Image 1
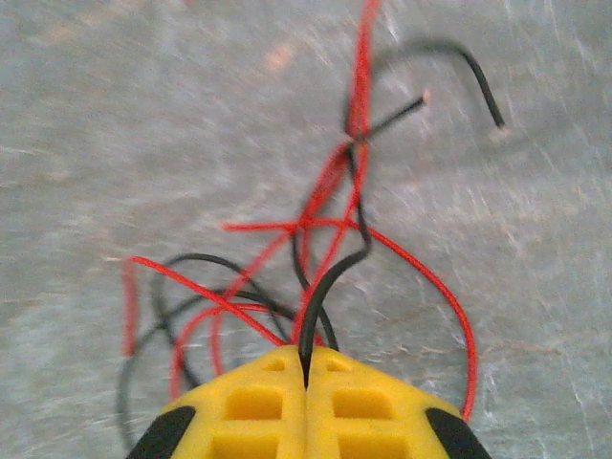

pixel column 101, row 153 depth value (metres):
0.23
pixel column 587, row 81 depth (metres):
0.16
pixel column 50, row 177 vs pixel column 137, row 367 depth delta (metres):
0.04
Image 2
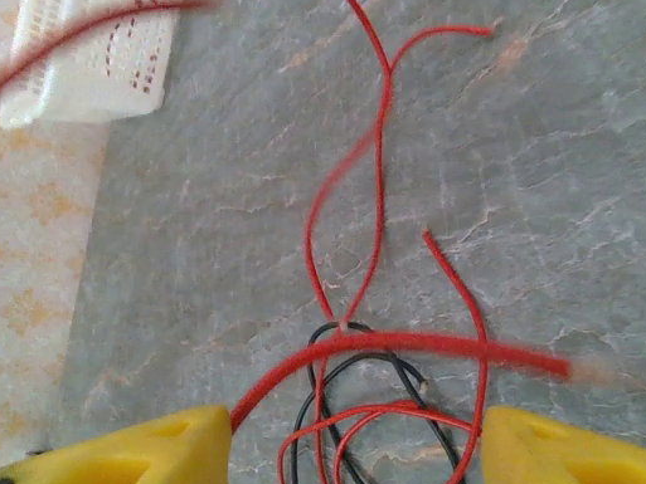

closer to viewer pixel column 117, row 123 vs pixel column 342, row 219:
pixel column 342, row 219
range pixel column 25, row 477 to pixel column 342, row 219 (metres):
0.22
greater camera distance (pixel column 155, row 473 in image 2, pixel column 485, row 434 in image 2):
pixel column 485, row 434 in image 2
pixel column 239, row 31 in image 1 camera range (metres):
0.21
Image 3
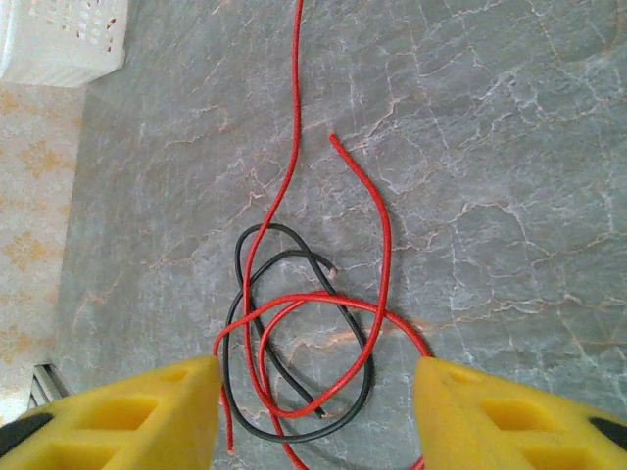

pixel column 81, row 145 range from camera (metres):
0.53
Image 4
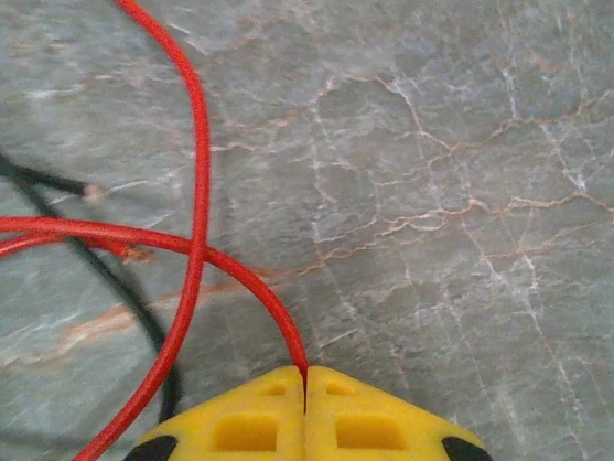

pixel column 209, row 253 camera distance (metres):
0.10
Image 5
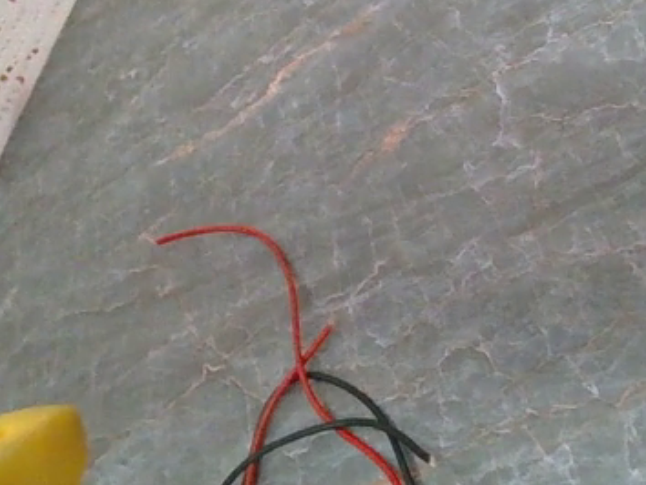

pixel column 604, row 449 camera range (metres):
0.25
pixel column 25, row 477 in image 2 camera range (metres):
0.07
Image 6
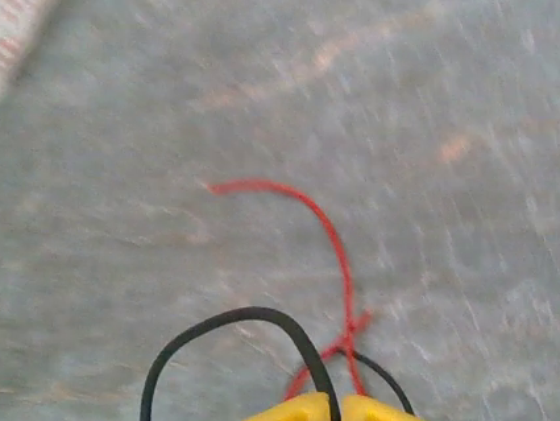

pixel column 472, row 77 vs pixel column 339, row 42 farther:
pixel column 339, row 42
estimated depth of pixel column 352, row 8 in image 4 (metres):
0.10
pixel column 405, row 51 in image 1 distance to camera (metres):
0.18
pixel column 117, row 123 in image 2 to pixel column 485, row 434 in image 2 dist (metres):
0.61
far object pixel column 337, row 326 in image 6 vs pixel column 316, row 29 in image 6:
pixel column 316, row 29 in image 6
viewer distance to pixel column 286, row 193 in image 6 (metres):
0.31
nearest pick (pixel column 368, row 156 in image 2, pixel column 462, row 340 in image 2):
pixel column 462, row 340 in image 2
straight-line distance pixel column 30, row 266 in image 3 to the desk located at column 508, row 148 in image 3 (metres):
0.68
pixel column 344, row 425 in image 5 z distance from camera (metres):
0.31
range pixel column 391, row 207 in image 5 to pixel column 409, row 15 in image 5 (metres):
0.13
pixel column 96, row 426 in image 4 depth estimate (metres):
0.10
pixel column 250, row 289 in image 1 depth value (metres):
0.19
